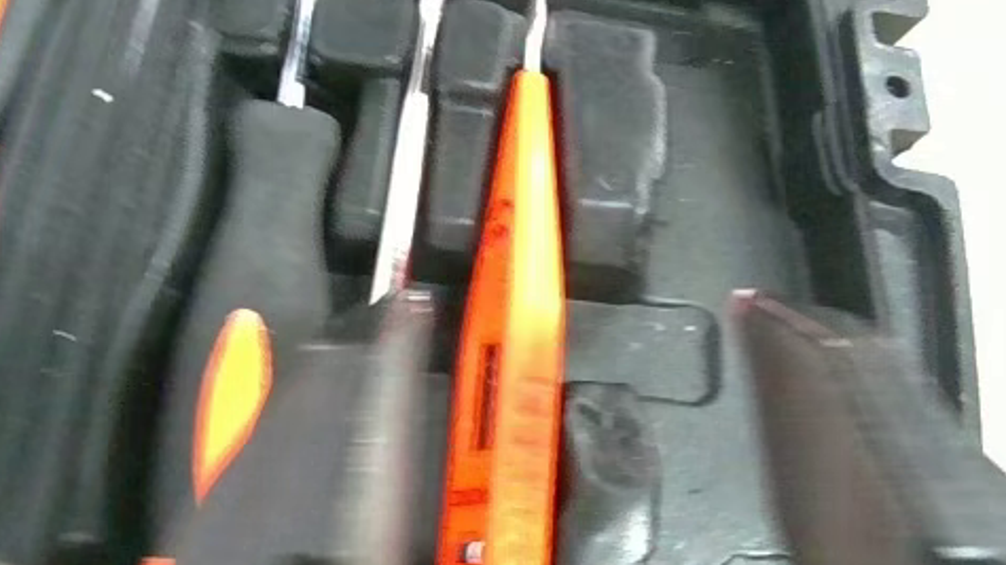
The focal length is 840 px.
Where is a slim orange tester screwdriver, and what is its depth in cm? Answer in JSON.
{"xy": [505, 443], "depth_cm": 12.2}
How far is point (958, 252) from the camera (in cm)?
14.6
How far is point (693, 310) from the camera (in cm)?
15.8
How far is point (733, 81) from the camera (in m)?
0.179
